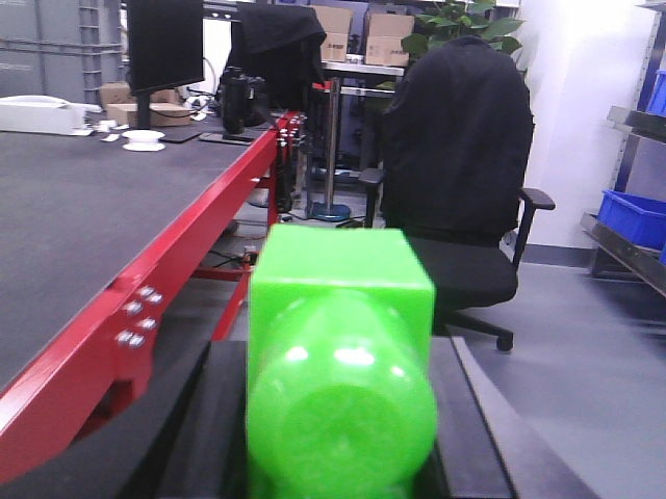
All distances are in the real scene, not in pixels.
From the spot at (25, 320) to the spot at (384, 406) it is 26.3 inches.
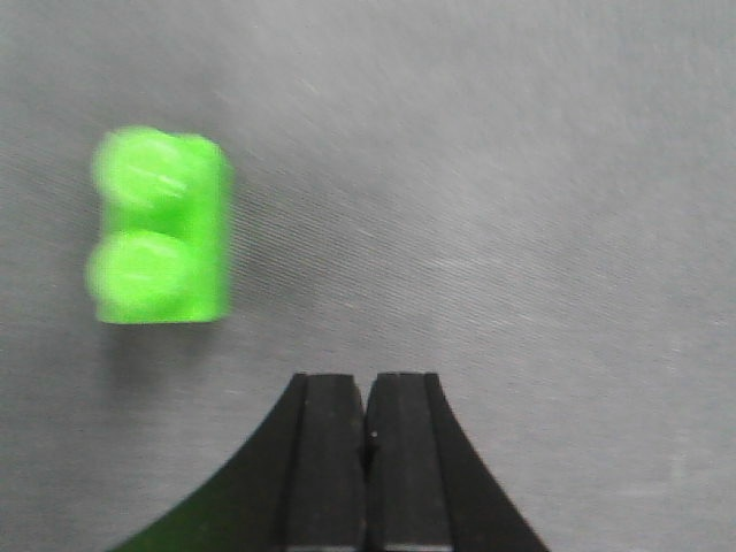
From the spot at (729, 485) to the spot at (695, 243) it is 3.9 inches.
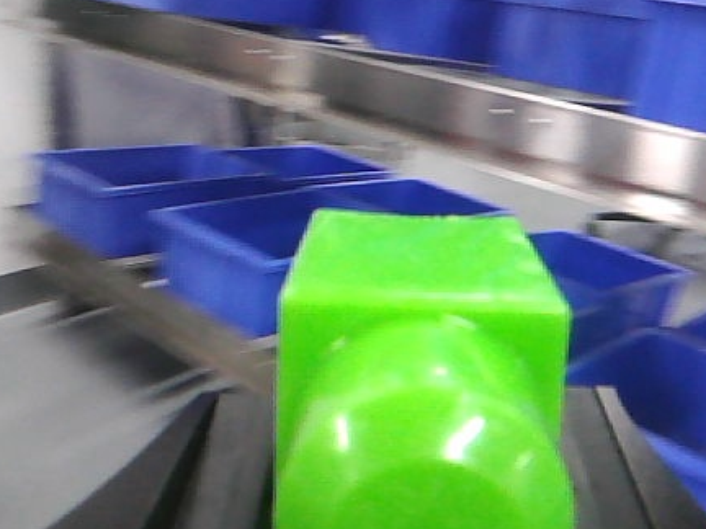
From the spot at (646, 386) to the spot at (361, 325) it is 58.3 inches.
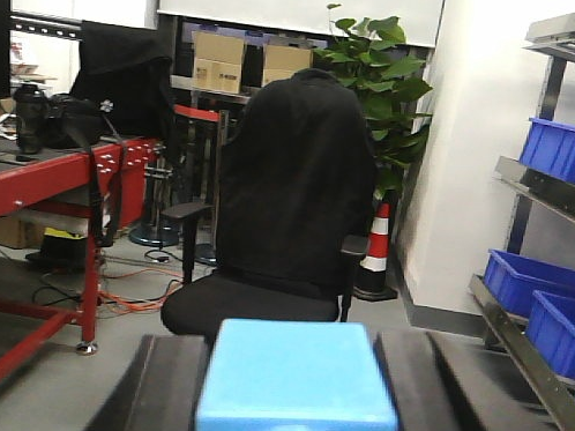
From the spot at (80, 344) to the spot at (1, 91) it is 33.0 inches.
